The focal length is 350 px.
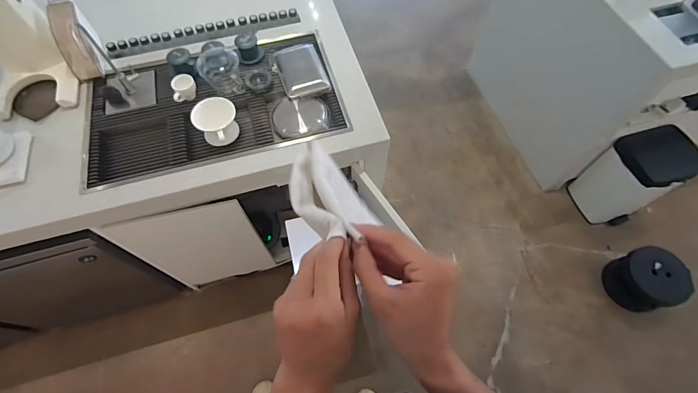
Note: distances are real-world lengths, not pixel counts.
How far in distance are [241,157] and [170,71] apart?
0.38 metres

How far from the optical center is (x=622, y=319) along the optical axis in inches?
65.32

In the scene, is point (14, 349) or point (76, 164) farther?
point (14, 349)

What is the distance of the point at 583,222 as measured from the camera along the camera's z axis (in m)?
1.74

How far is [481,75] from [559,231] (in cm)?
109.3

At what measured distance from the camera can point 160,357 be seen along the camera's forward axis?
1472 mm

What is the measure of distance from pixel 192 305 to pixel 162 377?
0.30 meters

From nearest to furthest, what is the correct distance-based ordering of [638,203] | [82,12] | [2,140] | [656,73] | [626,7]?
[2,140]
[82,12]
[656,73]
[626,7]
[638,203]

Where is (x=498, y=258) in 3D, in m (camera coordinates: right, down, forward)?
(0.693, 0.287, 1.632)

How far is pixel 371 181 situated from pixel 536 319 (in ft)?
3.31

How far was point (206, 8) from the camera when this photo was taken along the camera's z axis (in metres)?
1.16

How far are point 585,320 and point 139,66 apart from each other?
1996 millimetres

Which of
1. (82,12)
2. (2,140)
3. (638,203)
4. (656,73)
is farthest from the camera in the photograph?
(638,203)

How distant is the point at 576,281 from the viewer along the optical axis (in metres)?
1.62

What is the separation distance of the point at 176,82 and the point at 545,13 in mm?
1607

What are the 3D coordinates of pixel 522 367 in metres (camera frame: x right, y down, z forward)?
(0.717, 0.704, 1.456)

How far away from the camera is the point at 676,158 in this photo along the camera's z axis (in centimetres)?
138.9

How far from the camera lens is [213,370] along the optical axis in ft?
5.01

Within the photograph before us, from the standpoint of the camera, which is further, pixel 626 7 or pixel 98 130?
pixel 626 7

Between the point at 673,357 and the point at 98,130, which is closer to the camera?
the point at 98,130

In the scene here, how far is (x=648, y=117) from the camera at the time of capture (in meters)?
1.43

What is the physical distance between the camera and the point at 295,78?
111.8 cm

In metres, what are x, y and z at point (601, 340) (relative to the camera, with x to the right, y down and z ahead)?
(1.153, 0.655, 1.612)
